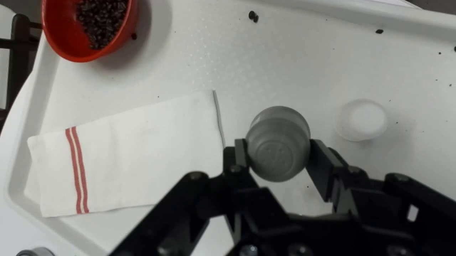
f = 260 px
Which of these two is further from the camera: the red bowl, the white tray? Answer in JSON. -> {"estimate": "red bowl"}
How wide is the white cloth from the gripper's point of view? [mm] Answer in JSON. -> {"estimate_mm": 143}
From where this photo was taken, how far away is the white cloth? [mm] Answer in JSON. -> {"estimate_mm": 387}
